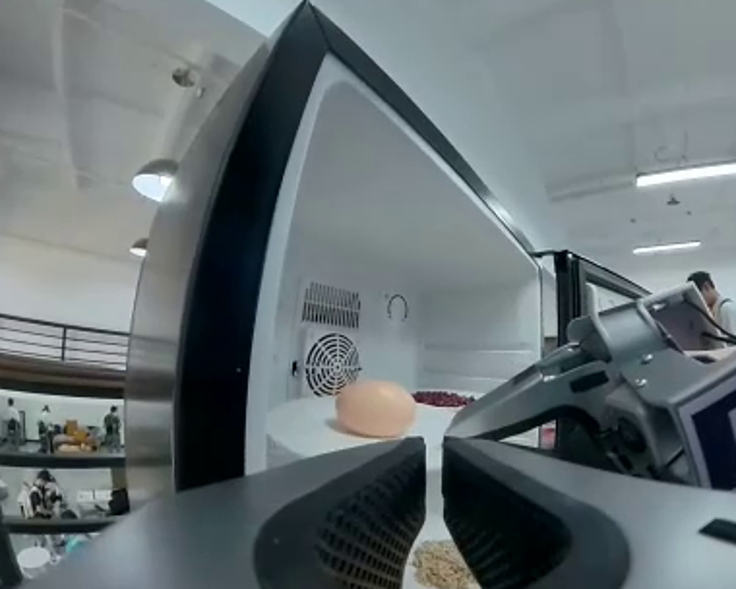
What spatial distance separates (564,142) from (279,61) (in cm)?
397.1

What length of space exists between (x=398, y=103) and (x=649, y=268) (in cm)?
663.2

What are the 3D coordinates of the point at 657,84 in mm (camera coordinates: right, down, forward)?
(2754, -2178, 1634)

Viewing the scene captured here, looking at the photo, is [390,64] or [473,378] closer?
[473,378]

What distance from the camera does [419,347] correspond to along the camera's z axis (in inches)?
18.75

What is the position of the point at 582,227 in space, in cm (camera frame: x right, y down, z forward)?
(366.9, -119.6, 415.6)

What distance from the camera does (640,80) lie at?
1.701m

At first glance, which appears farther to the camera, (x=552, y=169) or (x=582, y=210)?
(x=582, y=210)

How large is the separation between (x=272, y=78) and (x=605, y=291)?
0.503 meters

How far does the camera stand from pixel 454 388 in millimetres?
419

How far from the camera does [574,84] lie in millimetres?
2079

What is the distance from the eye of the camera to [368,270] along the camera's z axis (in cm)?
40.3

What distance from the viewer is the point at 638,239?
3.957m

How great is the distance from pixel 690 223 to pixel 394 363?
6.183m

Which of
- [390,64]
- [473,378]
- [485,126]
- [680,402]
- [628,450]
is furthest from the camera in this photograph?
[485,126]

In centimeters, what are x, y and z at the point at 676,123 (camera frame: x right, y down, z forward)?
(334.9, -200.7, 186.0)

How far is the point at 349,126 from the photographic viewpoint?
5.88 inches

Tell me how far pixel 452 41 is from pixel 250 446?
288.5 cm

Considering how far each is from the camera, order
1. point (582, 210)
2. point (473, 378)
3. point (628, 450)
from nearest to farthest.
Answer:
1. point (628, 450)
2. point (473, 378)
3. point (582, 210)

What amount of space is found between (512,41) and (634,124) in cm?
176.1

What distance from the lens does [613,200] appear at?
131.16 inches

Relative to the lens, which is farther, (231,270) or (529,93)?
(529,93)

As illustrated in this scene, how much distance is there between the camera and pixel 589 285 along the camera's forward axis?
0.339 metres
